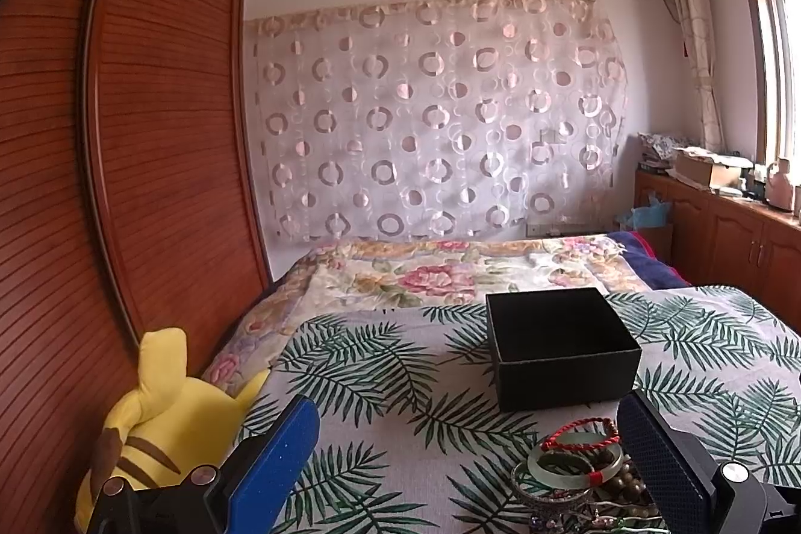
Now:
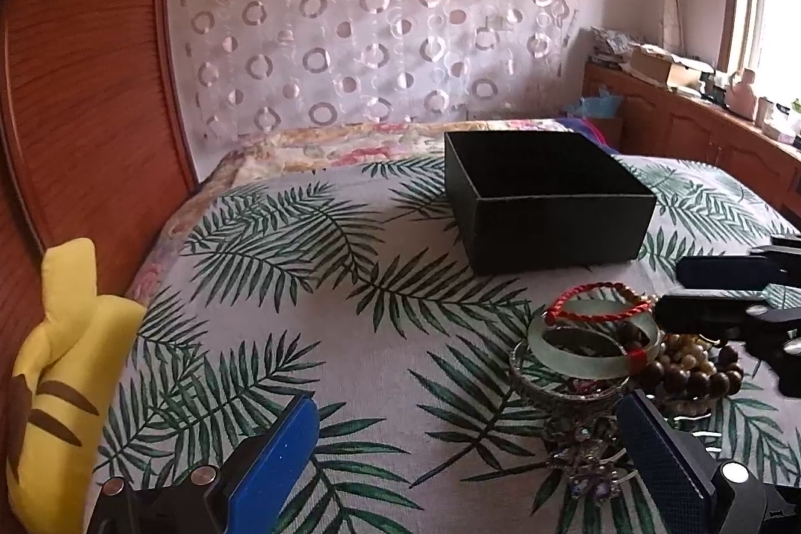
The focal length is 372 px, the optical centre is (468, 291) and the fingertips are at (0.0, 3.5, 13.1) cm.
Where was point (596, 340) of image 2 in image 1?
[579, 461]
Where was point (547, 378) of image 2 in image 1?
[539, 487]
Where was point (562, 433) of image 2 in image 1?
[540, 522]
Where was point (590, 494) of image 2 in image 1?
out of view
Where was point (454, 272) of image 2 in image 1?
[486, 408]
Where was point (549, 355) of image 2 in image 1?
[538, 472]
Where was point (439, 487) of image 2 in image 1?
out of view
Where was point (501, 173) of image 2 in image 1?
[527, 331]
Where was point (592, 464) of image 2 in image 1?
out of view
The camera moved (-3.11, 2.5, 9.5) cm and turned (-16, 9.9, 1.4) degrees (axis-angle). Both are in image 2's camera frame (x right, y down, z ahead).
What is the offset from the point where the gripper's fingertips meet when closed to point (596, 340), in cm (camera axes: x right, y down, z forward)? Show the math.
In image 1: (579, 461)
Lens distortion: too large to triangulate
Depth by eye ≈ 19.3 cm
Right of the camera ≈ 6.9 cm
Down from the camera ≈ 2.6 cm
From the fingertips = (right, down, depth) − fingertips = (6.9, 2.6, 19.3) − (0.0, 3.5, 13.1) = (6.9, -0.9, 6.2) cm
Is that point where the fingertips would close? no
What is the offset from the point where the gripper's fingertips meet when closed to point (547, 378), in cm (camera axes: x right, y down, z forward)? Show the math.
In image 1: (539, 487)
Lens distortion: too large to triangulate
Depth by eye ≈ 18.5 cm
Right of the camera ≈ 4.0 cm
Down from the camera ≈ 4.5 cm
From the fingertips = (right, down, depth) − fingertips = (4.0, 4.5, 18.5) − (0.0, 3.5, 13.1) = (4.0, 1.0, 5.4) cm
Is that point where the fingertips would close? no
